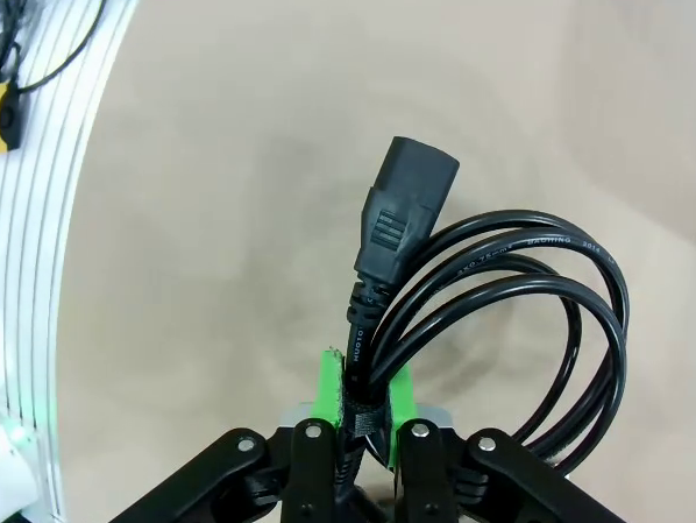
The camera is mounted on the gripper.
Query: Is the surface at (241, 65) at less than 36 centimetres from the camera? Yes or no?
Result: yes
Query: depth of the surface at (538, 202)
Result: 20.3 centimetres
Query: I'd like the distance from the camera to the surface at (542, 511).
Result: 7.4 centimetres
Query: Distance of the surface at (602, 34) from the lens?
Result: 18.3 centimetres
Query: The surface at (319, 165) is how far from the camera?
Result: 21.0 centimetres
Query: how about the surface at (269, 330), is it farther than 30 centimetres from the camera
Yes or no?
Result: no
